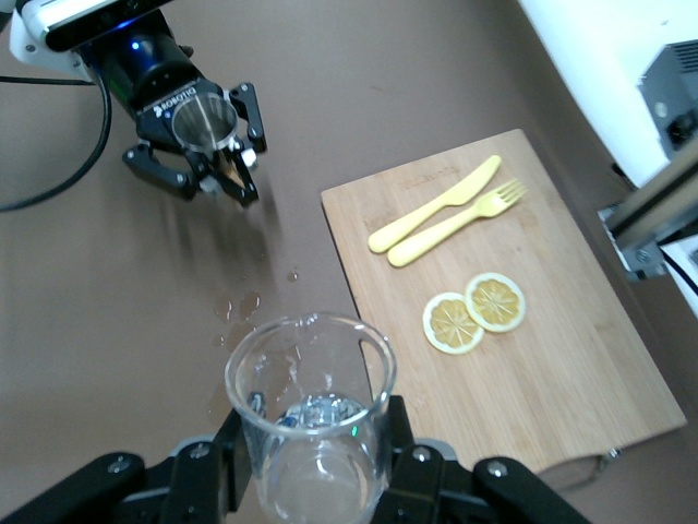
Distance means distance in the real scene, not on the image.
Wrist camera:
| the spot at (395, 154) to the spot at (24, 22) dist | 34.4 cm |
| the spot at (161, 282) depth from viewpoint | 45.9 cm |
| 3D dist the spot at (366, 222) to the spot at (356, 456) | 33.2 cm |
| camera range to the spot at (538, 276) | 41.1 cm |
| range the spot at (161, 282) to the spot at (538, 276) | 39.2 cm |
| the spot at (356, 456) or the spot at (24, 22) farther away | the spot at (24, 22) |
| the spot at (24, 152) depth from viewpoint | 53.3 cm |
